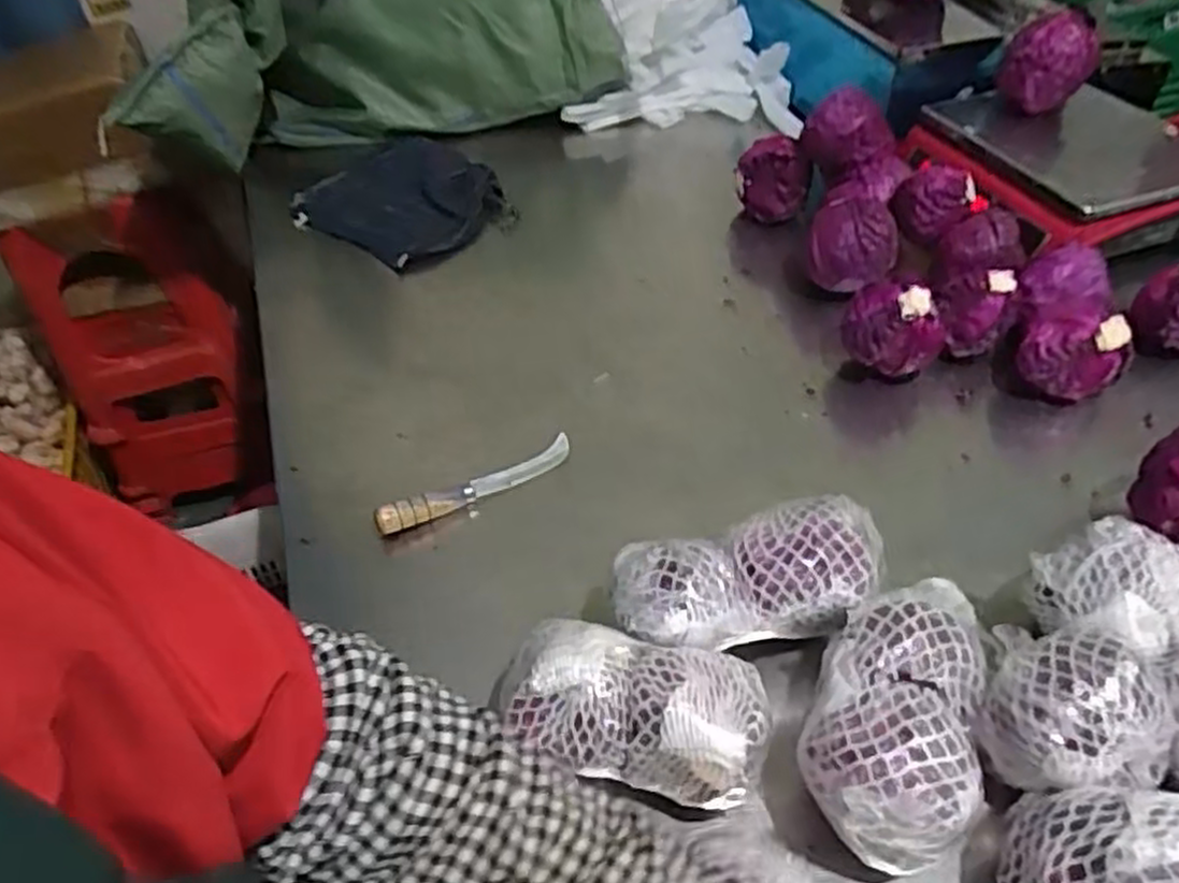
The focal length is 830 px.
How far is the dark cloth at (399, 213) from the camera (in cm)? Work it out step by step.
Edges: (291, 213), (507, 207)
True size ≈ 31.0 cm
Size in the image = sqrt((507 - 291)^2 + (213 - 207)^2) = 216 px
Depth = focal length * true size / size in the image = 830 * 31.0 / 216 = 119.1 cm
